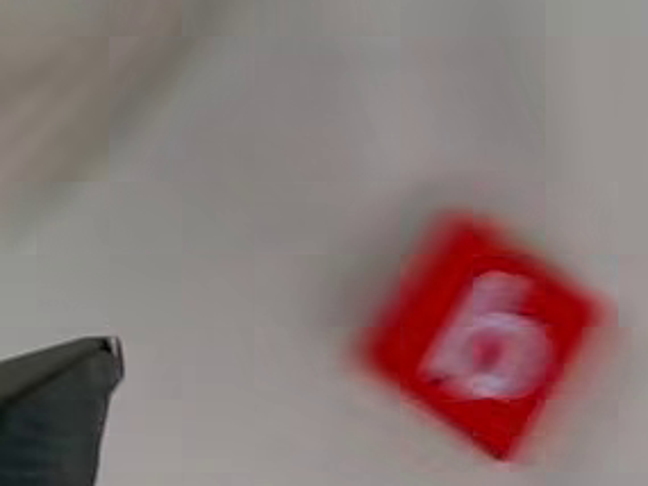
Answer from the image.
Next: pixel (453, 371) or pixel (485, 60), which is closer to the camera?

Pixel (453, 371).

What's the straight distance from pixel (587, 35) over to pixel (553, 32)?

0.7 centimetres.

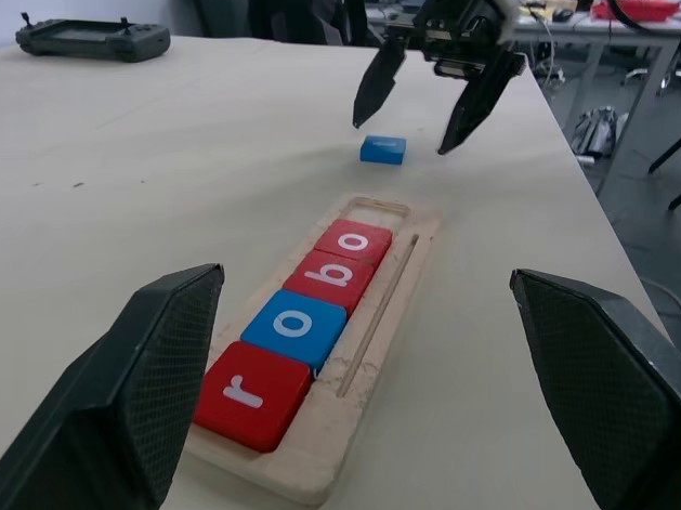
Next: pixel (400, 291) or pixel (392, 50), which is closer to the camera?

Pixel (400, 291).

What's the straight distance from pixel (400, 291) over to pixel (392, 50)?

20.7 centimetres.

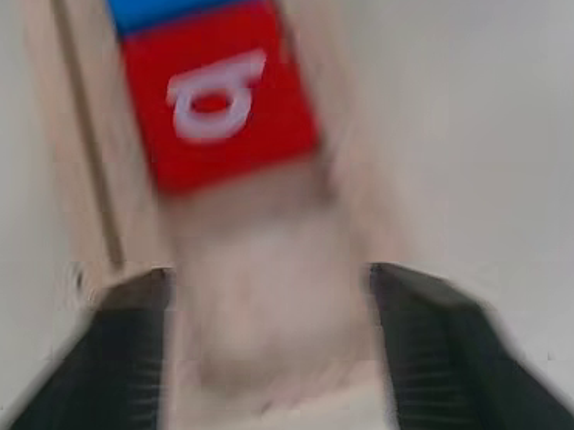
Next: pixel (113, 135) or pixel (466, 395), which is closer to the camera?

Pixel (466, 395).

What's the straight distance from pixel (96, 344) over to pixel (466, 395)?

4.3 centimetres.

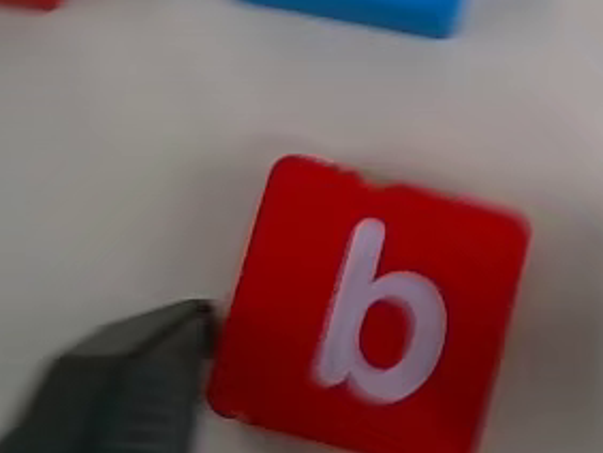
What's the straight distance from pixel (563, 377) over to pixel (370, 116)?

4.1 centimetres.

